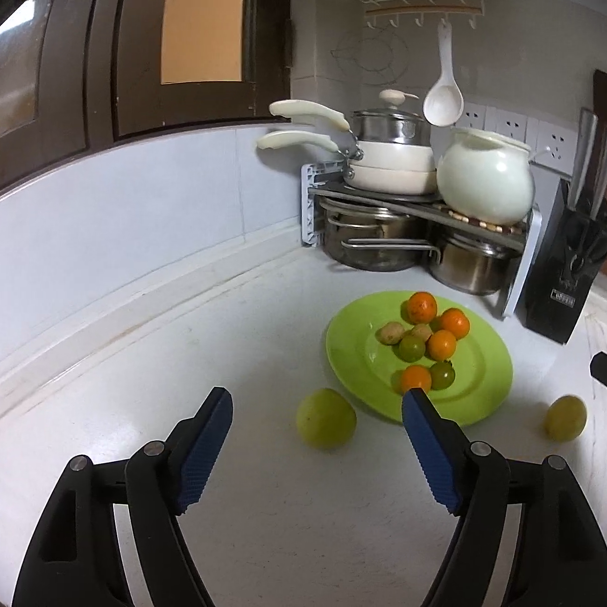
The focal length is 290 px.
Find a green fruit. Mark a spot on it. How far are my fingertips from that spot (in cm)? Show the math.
Where the fingertips would meet: at (316, 391), depth ~ 13.1 cm
Green fruit: at (326, 418), depth ~ 20.7 cm
Forward = object depth - fingertip depth = 20.7 - 13.1 = 7.6 cm
Right of the fingertips ~ 0.8 cm
Down from the fingertips ~ 4.2 cm
Total distance = sqrt(forward**2 + right**2 + down**2) = sqrt(7.6**2 + 0.8**2 + 4.2**2) = 8.7 cm
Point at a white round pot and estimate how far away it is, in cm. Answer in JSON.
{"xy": [486, 180], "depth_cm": 28.9}
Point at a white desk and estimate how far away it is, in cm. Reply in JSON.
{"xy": [143, 374], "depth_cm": 28.6}
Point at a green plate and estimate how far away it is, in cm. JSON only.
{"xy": [484, 374], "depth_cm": 27.4}
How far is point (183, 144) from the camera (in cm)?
31.1
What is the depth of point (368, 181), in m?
0.417
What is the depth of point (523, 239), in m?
0.308
